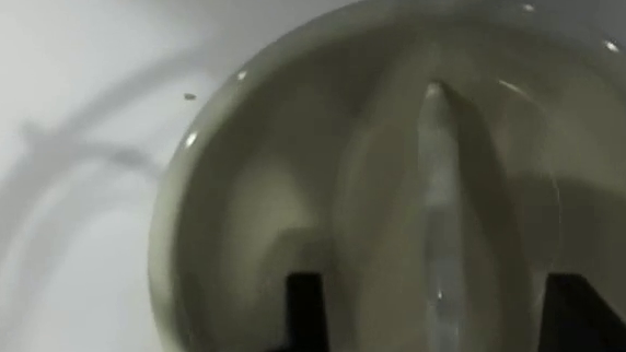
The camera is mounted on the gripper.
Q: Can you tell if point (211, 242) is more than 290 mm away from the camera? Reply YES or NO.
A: NO
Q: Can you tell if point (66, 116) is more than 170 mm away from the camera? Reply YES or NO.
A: YES
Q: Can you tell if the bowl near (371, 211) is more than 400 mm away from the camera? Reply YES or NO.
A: NO
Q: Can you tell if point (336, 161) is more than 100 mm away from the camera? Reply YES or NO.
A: YES
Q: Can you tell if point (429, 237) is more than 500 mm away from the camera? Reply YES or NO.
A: NO
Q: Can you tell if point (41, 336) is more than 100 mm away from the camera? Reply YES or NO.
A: YES
